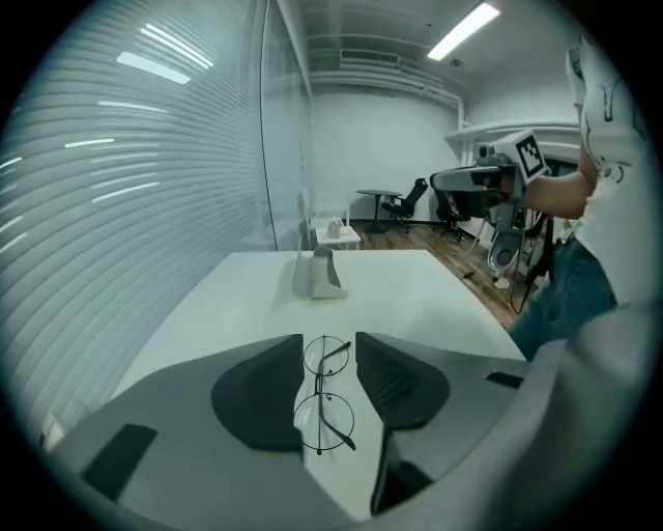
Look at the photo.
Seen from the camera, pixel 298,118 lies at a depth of 4.3 ft.
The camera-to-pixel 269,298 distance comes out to 0.9 ft.
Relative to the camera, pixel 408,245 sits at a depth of 7.1 ft.
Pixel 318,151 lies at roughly 7.9 ft from the camera.
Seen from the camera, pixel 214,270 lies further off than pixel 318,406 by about 0.7 ft.
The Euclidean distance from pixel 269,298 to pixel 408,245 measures 7.5 ft.
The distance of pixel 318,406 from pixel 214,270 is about 1.3 ft.
